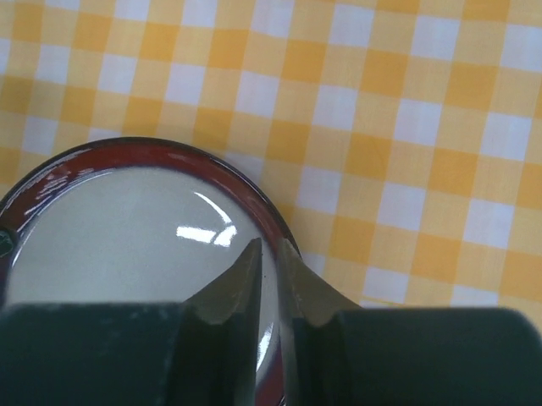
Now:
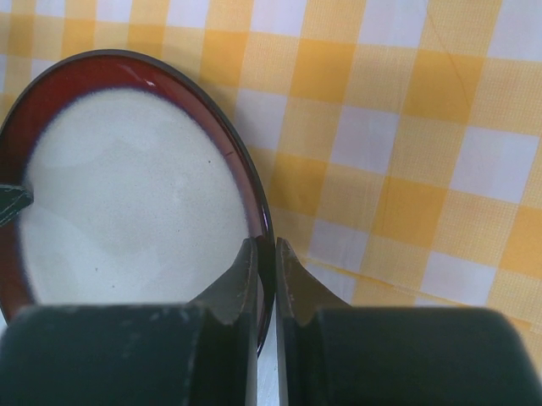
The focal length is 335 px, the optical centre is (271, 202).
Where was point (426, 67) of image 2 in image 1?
[357, 143]
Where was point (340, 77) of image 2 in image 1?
[301, 147]
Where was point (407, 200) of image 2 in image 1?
[350, 231]
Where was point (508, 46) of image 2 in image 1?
[404, 133]
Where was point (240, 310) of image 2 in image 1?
on the gripper
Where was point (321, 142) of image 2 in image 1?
[289, 192]
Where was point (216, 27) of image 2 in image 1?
[207, 105]
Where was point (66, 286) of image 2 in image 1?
hidden
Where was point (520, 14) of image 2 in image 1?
[408, 116]
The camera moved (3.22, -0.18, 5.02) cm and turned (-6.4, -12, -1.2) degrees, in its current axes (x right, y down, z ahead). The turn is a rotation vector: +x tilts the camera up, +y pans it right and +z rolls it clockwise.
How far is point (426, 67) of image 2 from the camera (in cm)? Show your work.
In image 1: (357, 143)
Lens distortion: small
With the camera's turn undone = (357, 143) rotated by (6.4, 12, 1.2) degrees = (443, 99)
Parallax in y = 99 - 67 = 32 px
Pixels from centre = 99 - 202 = -103 px
Depth = (focal length * move down - pixels from centre * move ahead) / parallax = (335 * (-0.18) - (-103) * 5.02) / 32 = (-60.3 - (-517.06)) / 32 = 456.76 / 32 = 14.3 cm
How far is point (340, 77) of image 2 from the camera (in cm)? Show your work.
In image 1: (301, 147)
Lens distortion: small
With the camera's turn undone = (301, 147) rotated by (6.4, 12, 1.2) degrees = (378, 106)
Parallax in x = 378 - 340 = 38 px
Pixels from centre = 378 - 271 = 107 px
Depth = (focal length * move right - pixels from centre * move ahead) / parallax = (335 * 3.22 - 107 * 5.02) / 38 = (1078.7 - 537.14) / 38 = 541.56 / 38 = 14.3 cm
